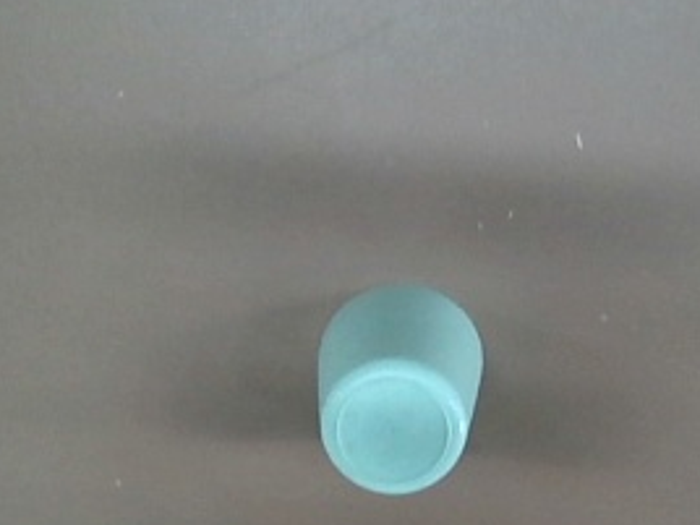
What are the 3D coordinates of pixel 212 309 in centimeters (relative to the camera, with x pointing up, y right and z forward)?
(-2.2, -6.2, 46.7)

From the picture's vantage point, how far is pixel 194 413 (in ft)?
1.57

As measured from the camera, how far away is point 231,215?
17.95 inches

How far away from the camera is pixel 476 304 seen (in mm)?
456

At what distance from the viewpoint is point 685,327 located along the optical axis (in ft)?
1.48

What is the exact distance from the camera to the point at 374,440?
1.265 ft

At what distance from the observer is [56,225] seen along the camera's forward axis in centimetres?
46.3

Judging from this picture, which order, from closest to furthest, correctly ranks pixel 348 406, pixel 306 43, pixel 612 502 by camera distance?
pixel 348 406
pixel 306 43
pixel 612 502

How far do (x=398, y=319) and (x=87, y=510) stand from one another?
0.19 metres

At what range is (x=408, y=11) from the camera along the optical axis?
0.43 meters

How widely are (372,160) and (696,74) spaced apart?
0.14 meters

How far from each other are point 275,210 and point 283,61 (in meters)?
0.06

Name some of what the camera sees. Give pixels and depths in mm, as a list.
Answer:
- pale mint tumbler (400,390): 378 mm

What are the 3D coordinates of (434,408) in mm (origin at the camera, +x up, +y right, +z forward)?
(-56, 32, 380)

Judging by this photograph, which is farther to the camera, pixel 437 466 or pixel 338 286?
pixel 338 286

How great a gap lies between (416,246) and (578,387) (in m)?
0.10

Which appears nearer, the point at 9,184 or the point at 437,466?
the point at 437,466

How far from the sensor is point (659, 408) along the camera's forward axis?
0.46 m
